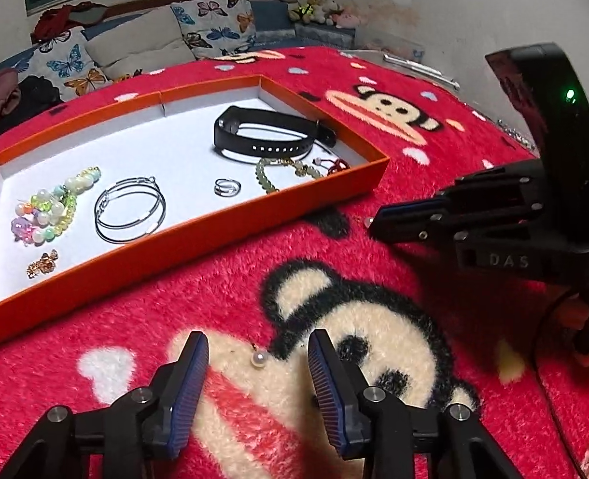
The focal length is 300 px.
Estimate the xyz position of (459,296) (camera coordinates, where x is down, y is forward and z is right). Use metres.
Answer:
(0.035, 0.170, 0.108)

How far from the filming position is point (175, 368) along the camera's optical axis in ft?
0.283

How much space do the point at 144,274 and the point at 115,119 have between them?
0.188m

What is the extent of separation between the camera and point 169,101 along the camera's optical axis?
25.6 centimetres

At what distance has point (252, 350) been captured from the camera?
0.130 metres

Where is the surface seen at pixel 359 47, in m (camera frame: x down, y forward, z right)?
(-1.284, 1.652, 0.469)

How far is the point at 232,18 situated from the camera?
1.538 metres

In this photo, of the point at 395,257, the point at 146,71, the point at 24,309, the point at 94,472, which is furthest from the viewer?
the point at 146,71

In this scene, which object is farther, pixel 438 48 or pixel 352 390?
pixel 438 48

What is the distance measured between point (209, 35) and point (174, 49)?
0.246 metres

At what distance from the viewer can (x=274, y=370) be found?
0.126m

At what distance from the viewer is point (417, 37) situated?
155.4 centimetres

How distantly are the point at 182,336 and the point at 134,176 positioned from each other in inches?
5.35

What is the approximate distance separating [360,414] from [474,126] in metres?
0.491

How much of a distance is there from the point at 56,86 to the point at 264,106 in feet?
4.714

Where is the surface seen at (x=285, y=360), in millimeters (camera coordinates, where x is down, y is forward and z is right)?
(56, 129, -3)

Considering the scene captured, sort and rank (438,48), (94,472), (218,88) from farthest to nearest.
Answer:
(438,48)
(218,88)
(94,472)

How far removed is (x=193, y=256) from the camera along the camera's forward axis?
0.156 meters

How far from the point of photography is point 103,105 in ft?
0.956

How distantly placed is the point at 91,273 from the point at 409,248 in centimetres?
18.9

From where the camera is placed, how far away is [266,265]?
16.4cm

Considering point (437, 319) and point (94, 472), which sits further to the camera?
point (437, 319)
